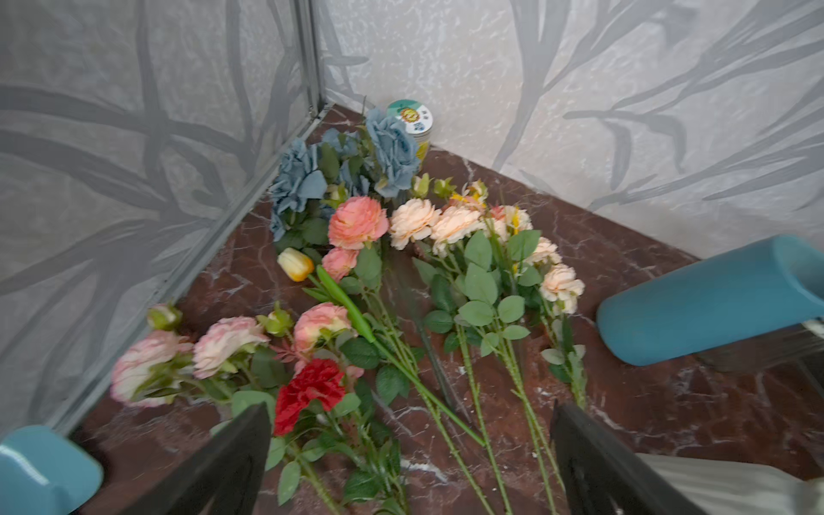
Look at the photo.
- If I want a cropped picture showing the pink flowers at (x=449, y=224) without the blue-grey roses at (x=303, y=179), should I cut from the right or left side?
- Left
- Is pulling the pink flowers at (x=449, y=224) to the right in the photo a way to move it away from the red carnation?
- Yes
